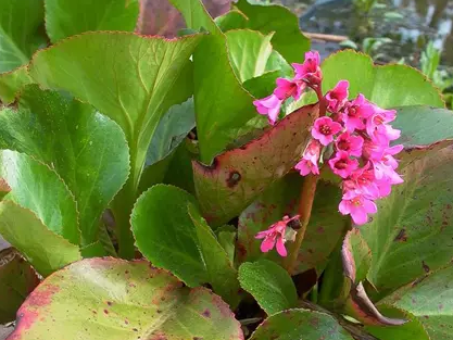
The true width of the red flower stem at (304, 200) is 10 mm.
